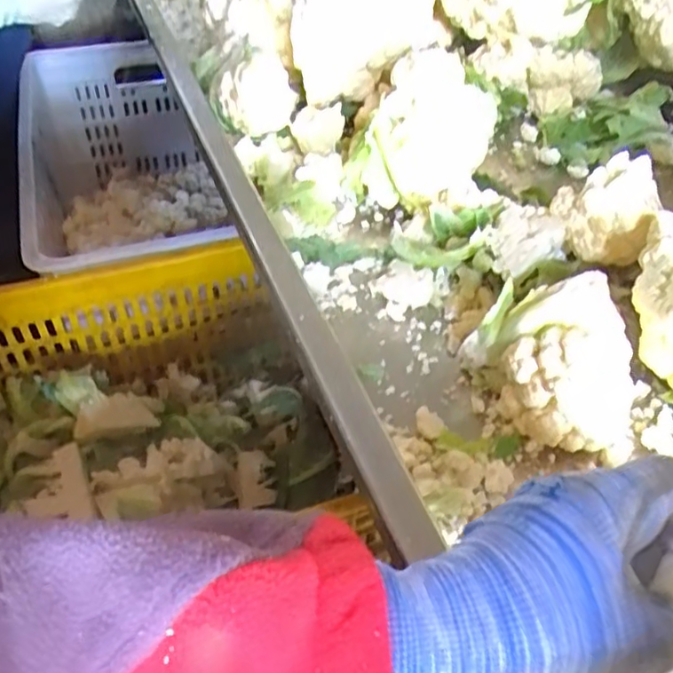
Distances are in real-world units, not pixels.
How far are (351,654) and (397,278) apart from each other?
293 millimetres

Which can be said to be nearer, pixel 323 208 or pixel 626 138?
pixel 323 208

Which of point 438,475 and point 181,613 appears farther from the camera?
point 438,475

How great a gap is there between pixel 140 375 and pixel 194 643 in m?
0.651

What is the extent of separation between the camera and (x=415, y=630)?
20.4 cm

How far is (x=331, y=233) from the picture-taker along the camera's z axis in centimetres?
50.8

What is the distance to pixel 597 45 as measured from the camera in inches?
25.63

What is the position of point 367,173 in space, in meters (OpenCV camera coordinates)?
(0.023, -0.122, 0.488)

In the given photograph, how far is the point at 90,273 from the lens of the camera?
2.158 feet

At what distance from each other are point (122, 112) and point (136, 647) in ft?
3.243

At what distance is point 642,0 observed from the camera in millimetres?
563

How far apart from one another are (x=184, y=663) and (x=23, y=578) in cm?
5.4

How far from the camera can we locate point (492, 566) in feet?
0.710

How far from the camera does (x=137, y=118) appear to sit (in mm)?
1047

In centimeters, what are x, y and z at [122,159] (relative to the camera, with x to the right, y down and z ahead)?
(-35.3, -29.3, 107.8)

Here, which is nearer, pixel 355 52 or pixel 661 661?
pixel 661 661

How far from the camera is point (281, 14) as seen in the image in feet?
1.737

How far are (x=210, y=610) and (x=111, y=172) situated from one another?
1061 millimetres

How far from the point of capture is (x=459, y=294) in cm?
45.0

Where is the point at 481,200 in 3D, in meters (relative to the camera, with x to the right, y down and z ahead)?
(0.107, -0.101, 0.480)

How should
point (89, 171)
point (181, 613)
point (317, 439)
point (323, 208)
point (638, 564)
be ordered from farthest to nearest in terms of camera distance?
point (89, 171), point (317, 439), point (323, 208), point (638, 564), point (181, 613)

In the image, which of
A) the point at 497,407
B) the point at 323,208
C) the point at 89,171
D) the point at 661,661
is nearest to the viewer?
the point at 661,661

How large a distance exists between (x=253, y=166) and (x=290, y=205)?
5.4 cm
